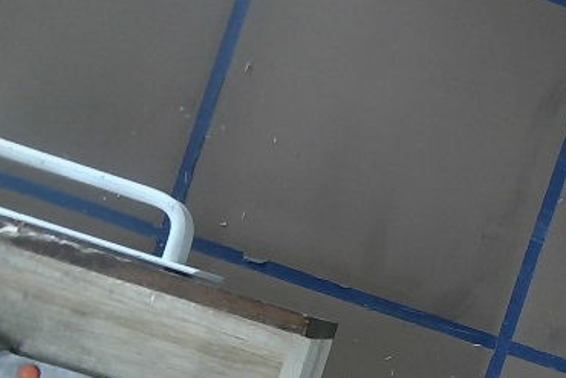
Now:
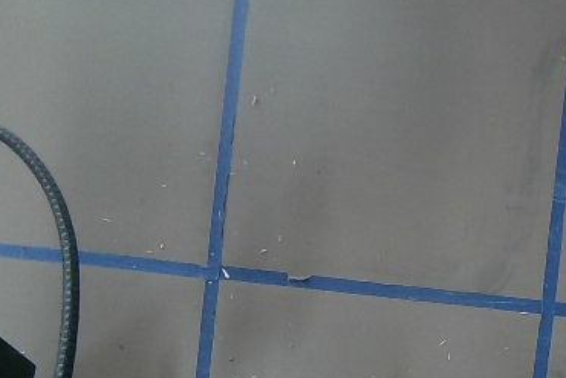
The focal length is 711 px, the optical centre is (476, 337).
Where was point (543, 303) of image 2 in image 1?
[499, 340]
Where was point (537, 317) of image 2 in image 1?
[490, 352]
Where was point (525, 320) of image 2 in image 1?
[477, 353]
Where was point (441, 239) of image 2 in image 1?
[410, 252]
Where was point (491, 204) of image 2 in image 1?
[468, 228]
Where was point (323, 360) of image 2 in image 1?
hidden
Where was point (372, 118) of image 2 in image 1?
[365, 113]
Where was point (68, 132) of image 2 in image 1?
[43, 55]
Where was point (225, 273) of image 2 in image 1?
hidden
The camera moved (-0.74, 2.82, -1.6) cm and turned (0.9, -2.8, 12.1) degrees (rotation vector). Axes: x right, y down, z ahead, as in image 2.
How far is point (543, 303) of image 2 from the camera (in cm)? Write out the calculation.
Match in image 1: (499, 340)
Lens distortion: small
With the camera's turn undone = (499, 340) rotated by (-0.9, 2.8, -12.1) degrees = (535, 343)
Disparity in y = 343 - 303 = 40 px
Pixels from centre = 343 - 337 = 6 px
Depth = (focal length · move down - pixels from centre · move ahead) / disparity = (711 · 2.82 - 6 · (-1.6)) / 40 = (2005.02 - (-9.6)) / 40 = 2014.62 / 40 = 50.4 cm
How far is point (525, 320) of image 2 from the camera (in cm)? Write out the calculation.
Match in image 1: (477, 353)
Lens distortion: small
With the camera's turn undone = (477, 353) rotated by (-0.9, 2.8, -12.1) degrees = (516, 360)
Disparity in y = 360 - 320 = 40 px
Pixels from centre = 360 - 337 = 23 px
Depth = (focal length · move down - pixels from centre · move ahead) / disparity = (711 · 2.82 - 23 · (-1.6)) / 40 = (2005.02 - (-36.8)) / 40 = 2041.82 / 40 = 51.0 cm
